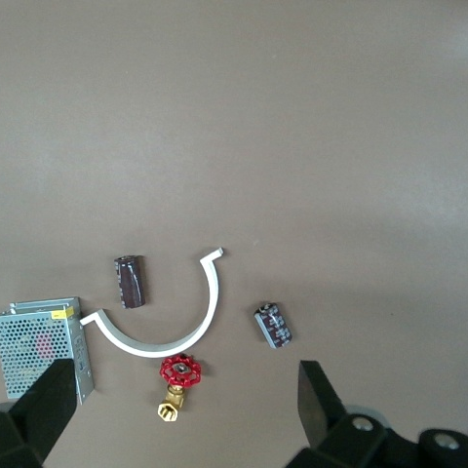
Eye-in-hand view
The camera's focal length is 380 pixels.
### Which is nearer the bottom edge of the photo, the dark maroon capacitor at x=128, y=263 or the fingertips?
The fingertips are nearer the bottom of the photo than the dark maroon capacitor at x=128, y=263.

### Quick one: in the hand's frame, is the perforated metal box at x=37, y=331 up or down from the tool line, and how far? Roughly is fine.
The up/down move of the end effector in its own frame that lines it up with the perforated metal box at x=37, y=331 is 8 cm down.

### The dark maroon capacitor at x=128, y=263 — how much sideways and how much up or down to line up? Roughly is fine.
Before approaching the dark maroon capacitor at x=128, y=263, the arm must first move 9 cm left and 1 cm up.

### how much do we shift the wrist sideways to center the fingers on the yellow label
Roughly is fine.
Measured sideways from the fingers, the position of the yellow label is 18 cm left.

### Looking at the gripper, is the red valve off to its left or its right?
Relative to the end effector, the red valve falls on the left.

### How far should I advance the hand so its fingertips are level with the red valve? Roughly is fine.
Along the tool axis, the red valve sits beyond the tool tip by 28 cm.

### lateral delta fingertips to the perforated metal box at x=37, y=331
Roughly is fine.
The lateral offset of the perforated metal box from the gripper fingertips is 20 cm left.

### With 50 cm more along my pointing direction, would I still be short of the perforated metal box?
no

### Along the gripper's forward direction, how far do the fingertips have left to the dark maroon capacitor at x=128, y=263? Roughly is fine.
Depth-wise, along the approach, the dark maroon capacitor at x=128, y=263 lies in front of the fingers by 29 cm.

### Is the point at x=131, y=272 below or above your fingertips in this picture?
In the picture, the point at x=131, y=272 is above the fingertips.

